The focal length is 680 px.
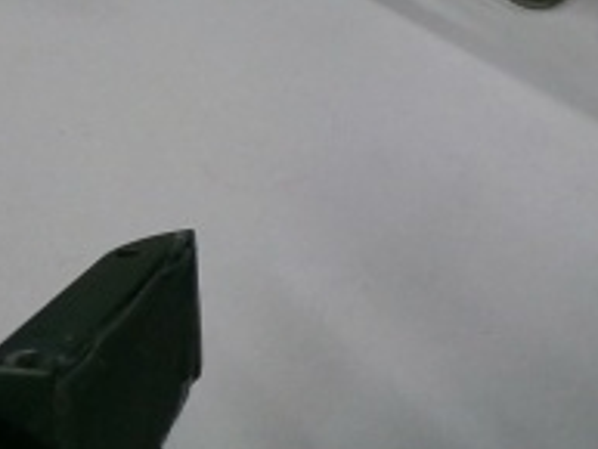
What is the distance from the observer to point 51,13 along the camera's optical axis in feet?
0.796

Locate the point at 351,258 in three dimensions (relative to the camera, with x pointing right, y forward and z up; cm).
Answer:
(1.3, 15.9, -0.8)

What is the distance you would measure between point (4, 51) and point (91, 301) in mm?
183

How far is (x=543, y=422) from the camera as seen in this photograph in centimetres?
12.7

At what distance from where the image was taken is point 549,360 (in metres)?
0.135

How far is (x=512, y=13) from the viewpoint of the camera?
0.210 meters

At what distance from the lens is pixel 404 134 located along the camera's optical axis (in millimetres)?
182

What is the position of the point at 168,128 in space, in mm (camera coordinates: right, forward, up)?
(-36, 197, 27)

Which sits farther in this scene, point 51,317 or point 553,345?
point 553,345

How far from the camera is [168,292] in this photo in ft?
0.282

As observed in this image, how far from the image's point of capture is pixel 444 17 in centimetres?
21.3

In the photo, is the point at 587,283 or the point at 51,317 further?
the point at 587,283

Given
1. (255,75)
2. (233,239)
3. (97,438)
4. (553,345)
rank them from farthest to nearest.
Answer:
(255,75) > (233,239) > (553,345) > (97,438)

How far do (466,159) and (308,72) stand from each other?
0.194 feet

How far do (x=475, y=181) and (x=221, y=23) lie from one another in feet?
0.350

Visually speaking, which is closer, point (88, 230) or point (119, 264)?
point (119, 264)

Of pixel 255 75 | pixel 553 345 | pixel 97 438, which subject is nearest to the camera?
pixel 97 438

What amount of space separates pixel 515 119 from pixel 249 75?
0.081 meters

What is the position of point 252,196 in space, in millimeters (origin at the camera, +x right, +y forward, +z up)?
(-11, 176, 7)

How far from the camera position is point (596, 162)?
0.166 meters

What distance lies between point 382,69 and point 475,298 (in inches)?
3.32

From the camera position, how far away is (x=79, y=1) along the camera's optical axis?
245mm

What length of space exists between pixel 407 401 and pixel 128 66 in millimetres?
140
